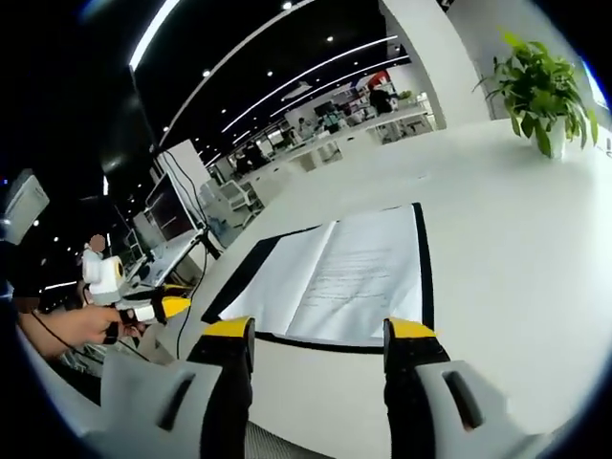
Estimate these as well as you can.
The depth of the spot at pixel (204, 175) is 411.7 cm.
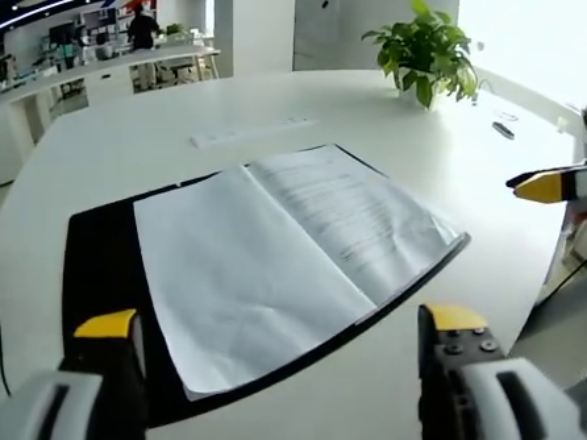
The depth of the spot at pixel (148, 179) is 41.0 cm.
